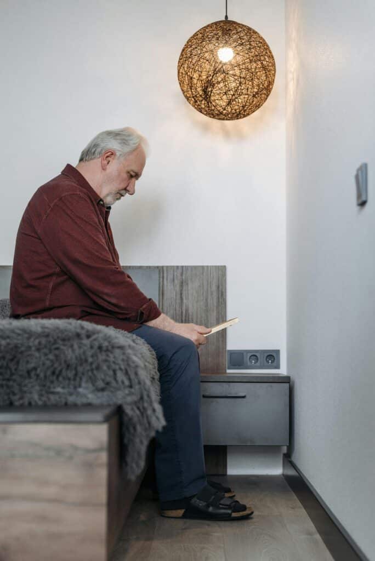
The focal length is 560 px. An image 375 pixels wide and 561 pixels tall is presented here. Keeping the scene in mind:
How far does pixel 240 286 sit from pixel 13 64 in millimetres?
1535

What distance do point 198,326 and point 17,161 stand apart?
1352mm

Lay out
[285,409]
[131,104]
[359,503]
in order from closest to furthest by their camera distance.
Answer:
1. [359,503]
2. [285,409]
3. [131,104]

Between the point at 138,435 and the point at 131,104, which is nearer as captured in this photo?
the point at 138,435

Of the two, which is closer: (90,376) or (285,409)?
(90,376)

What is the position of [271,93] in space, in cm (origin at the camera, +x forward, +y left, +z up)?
(268, -40, 89)

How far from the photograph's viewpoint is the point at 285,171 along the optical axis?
2.63m

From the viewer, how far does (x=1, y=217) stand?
2.66 metres

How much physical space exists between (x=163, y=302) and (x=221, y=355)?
1.18ft

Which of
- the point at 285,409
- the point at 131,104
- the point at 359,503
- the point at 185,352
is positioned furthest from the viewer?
the point at 131,104

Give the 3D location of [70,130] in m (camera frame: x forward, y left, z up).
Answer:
(2.68, 0.56, 0.72)

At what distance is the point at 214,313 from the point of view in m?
2.58

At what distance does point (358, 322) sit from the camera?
1331 mm

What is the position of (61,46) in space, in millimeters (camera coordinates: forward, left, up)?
(2727, 616, 1141)

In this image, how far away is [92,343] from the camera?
110 centimetres

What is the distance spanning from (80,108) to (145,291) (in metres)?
0.95

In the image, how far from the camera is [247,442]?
225cm

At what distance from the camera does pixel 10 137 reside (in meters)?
2.68

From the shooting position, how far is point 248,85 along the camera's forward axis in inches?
95.3

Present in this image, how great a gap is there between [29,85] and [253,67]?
3.58 ft

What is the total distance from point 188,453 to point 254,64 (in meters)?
1.64

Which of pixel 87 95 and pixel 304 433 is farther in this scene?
pixel 87 95

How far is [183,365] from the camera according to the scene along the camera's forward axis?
5.75 feet
